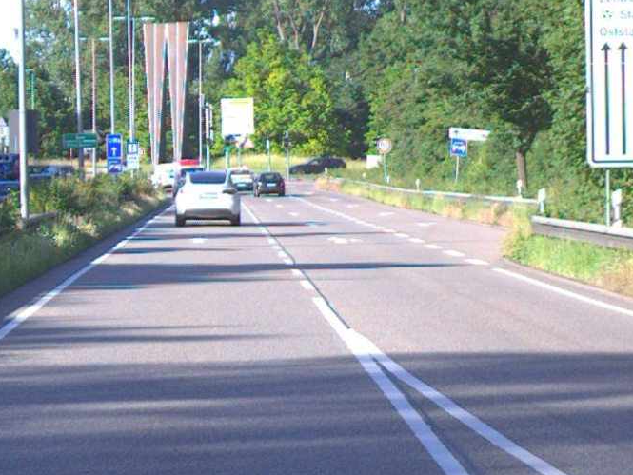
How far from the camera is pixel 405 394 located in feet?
78.4

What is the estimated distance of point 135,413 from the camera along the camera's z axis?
2182 centimetres

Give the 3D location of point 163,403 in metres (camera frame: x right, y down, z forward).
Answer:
(-1.07, 1.15, 22.68)

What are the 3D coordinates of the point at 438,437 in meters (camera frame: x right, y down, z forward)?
(0.74, 1.21, 20.00)

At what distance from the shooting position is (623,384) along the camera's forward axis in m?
24.9

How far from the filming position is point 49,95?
66.9 m

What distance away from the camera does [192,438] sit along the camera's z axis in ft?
64.1

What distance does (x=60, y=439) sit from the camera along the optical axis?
19.4 m

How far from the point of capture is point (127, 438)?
19452 millimetres

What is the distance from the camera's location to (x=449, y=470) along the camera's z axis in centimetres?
1776

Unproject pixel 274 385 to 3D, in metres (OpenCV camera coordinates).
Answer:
(-0.31, 1.10, 24.36)

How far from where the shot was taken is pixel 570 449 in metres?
19.1
